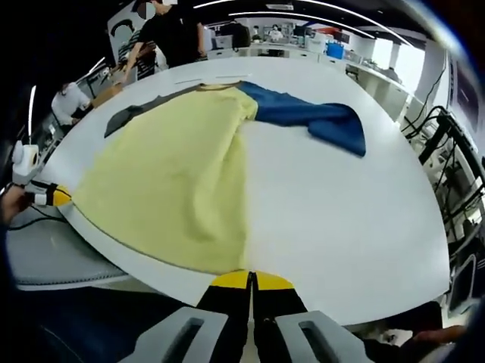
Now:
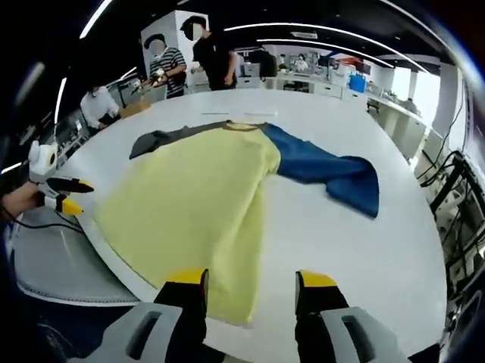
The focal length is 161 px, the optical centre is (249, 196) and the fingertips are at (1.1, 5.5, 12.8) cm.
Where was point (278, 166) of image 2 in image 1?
[256, 113]
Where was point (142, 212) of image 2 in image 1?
[120, 179]
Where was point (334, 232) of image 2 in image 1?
[322, 168]
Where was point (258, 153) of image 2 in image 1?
[234, 104]
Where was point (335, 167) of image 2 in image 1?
[315, 112]
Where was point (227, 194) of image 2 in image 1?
[204, 143]
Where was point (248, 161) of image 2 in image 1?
[224, 112]
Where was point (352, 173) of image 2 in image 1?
[334, 117]
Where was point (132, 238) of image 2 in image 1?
[112, 209]
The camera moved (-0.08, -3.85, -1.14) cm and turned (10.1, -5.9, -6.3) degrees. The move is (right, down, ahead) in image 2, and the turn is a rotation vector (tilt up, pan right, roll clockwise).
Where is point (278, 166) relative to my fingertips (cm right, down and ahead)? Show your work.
Same point in image 1: (256, 113)
Lens distortion: too large to triangulate
Depth ≈ 26.6 cm
Right of the camera ≈ 5.0 cm
Down from the camera ≈ -5.1 cm
Offset = (right, down, depth) − fingertips = (5.0, -5.1, 26.6) − (1.1, 5.5, 12.8) = (3.9, -10.6, 13.8) cm
Is that point where the fingertips would close? no
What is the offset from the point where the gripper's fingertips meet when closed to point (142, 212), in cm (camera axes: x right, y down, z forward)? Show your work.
Same point in image 1: (120, 179)
Lens distortion: too large to triangulate
Depth ≈ 21.9 cm
Right of the camera ≈ -17.2 cm
Down from the camera ≈ 2.6 cm
Offset = (right, down, depth) − fingertips = (-17.2, 2.6, 21.9) − (1.1, 5.5, 12.8) = (-18.3, -2.9, 9.1) cm
Is that point where the fingertips would close? no
